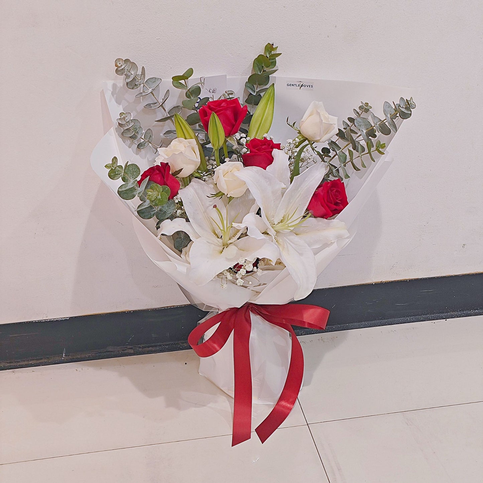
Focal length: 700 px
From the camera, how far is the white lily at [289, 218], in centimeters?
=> about 97.0 cm
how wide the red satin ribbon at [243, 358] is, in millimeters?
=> about 204 mm
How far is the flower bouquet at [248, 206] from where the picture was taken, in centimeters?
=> about 99.0 cm
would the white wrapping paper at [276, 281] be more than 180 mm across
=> yes
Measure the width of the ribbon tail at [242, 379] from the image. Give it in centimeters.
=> about 2.5 cm
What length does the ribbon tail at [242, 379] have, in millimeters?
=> about 200 mm
